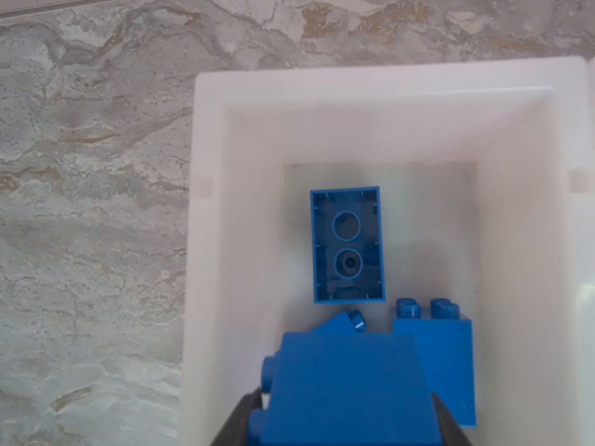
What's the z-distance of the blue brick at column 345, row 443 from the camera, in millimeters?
74 mm
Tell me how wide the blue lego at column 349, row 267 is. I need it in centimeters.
3.1 cm
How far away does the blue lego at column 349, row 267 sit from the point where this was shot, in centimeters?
15.6 cm
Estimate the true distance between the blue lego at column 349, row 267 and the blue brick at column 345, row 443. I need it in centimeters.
8.5 cm
